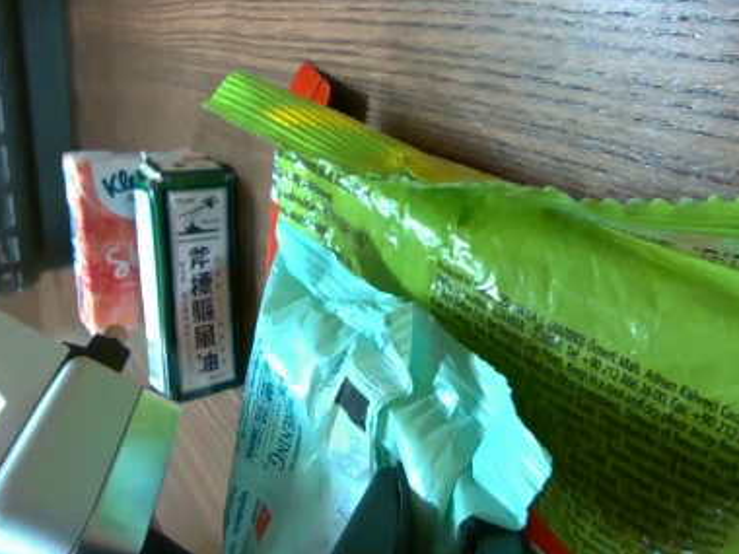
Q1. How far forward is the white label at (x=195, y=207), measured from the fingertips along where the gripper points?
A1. 15.6 centimeters from the fingertips.

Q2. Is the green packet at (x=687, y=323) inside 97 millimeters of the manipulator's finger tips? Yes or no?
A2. yes

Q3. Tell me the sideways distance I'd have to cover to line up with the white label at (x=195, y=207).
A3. 9.4 centimeters to the left, more or less.

